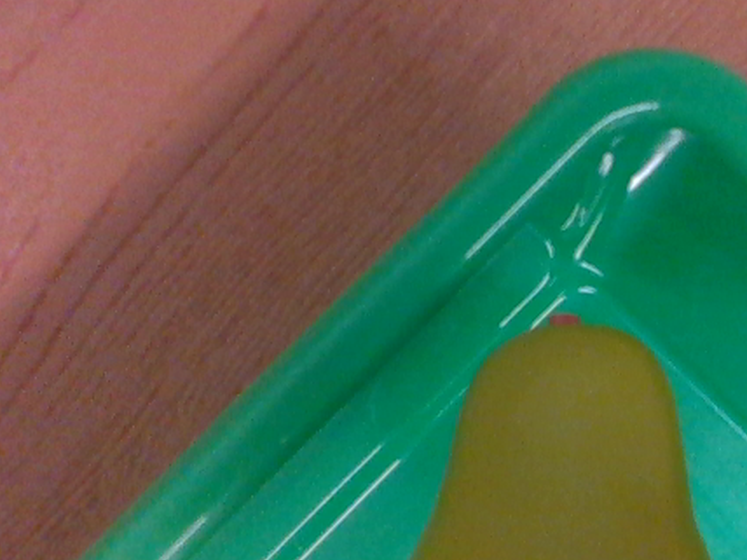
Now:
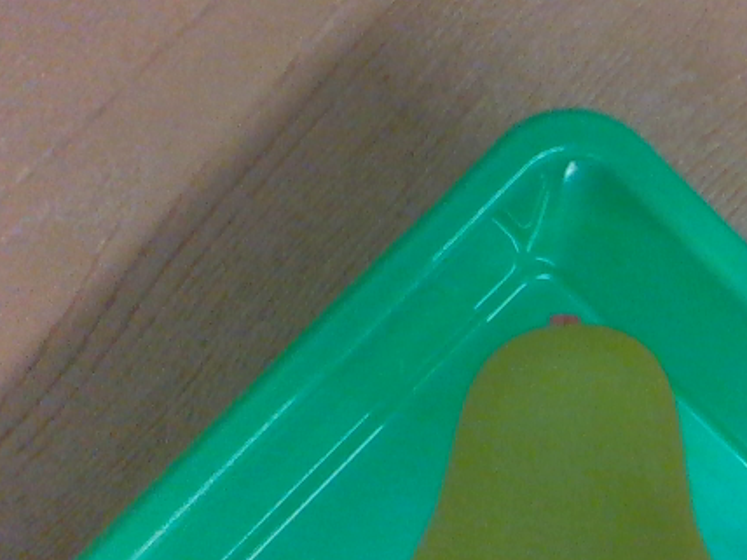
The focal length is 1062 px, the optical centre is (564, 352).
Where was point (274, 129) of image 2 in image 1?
[238, 98]
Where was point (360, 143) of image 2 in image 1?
[349, 117]
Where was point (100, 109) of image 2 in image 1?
[12, 71]
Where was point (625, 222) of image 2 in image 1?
[722, 218]
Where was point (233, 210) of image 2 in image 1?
[184, 202]
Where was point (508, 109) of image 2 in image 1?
[540, 72]
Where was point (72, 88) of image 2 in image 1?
out of view
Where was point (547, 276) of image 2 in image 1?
[591, 289]
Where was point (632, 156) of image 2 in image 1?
[745, 119]
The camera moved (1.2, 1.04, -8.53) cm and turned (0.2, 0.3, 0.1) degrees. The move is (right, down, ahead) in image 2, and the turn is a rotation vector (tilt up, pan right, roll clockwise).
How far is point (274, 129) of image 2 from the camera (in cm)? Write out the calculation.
In image 1: (238, 98)
Lens distortion: small
With the camera's turn undone = (238, 98) rotated by (-0.2, -0.3, -0.1) degrees = (232, 102)
Parallax in x = 232 - 274 = -42 px
Pixels from centre = 232 - 564 = -332 px
Depth = (focal length * move right - pixels from centre * move ahead) / parallax = (1062 * 1.2 - (-332) * (-8.53)) / (-42) = (1274.4 - 2831.96) / (-42) = -1557.56 / (-42) = 37.1 cm
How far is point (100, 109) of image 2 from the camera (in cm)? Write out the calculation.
In image 1: (12, 71)
Lens distortion: small
With the camera's turn undone = (12, 71) rotated by (-0.2, -0.3, -0.1) degrees = (5, 75)
Parallax in x = 5 - 100 = -95 px
Pixels from centre = 5 - 564 = -559 px
Depth = (focal length * move right - pixels from centre * move ahead) / parallax = (1062 * 1.2 - (-559) * (-8.53)) / (-95) = (1274.4 - 4768.27) / (-95) = -3493.87 / (-95) = 36.8 cm
